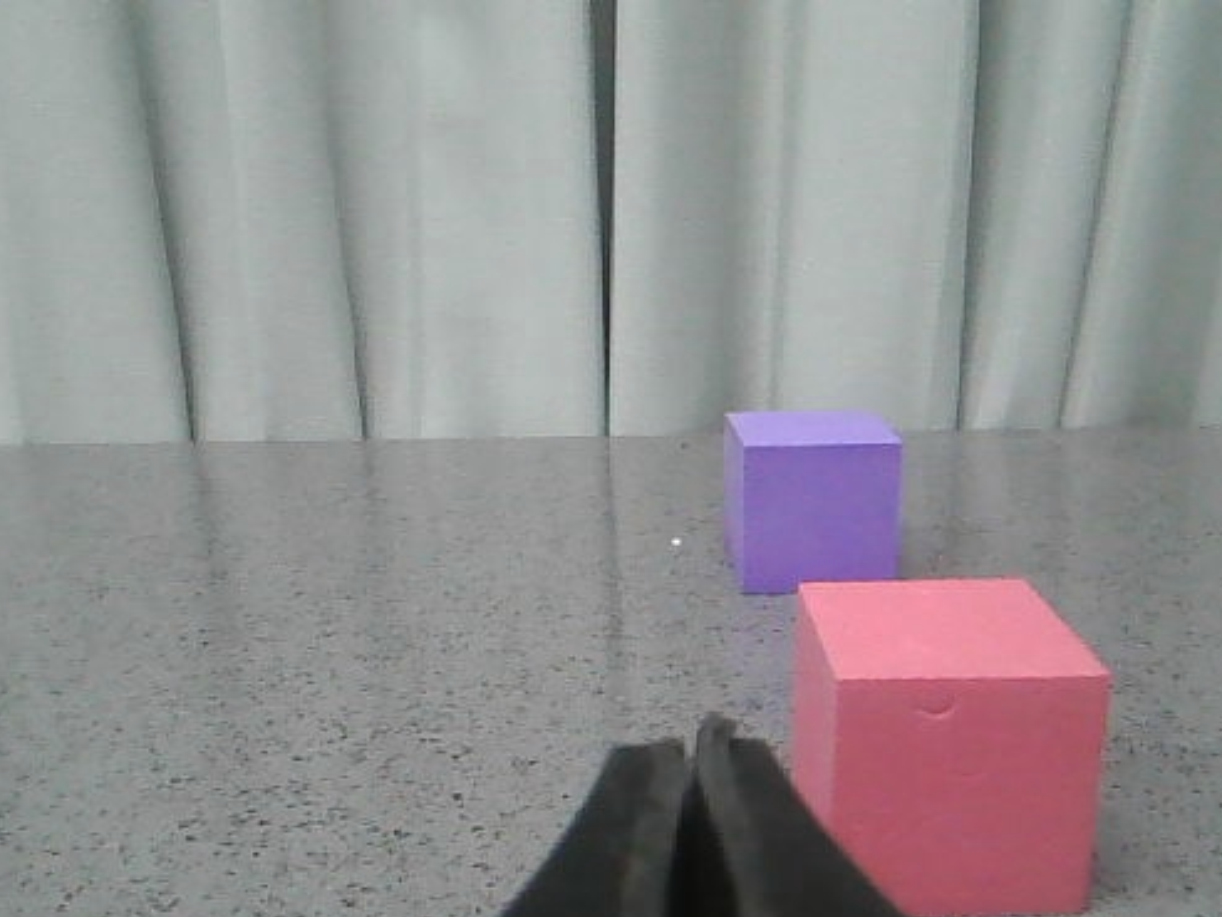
Sorting objects by depth in ascending order, with depth measured from the camera, which comes first, the purple cube near (814, 501) or the pink cube near (950, 744)?
Answer:
the pink cube
In a 1x2 grid whose cells are indexed by decreasing x, which cell contains the pink cube near (950, 744), column 0 or column 1?
Answer:
column 0
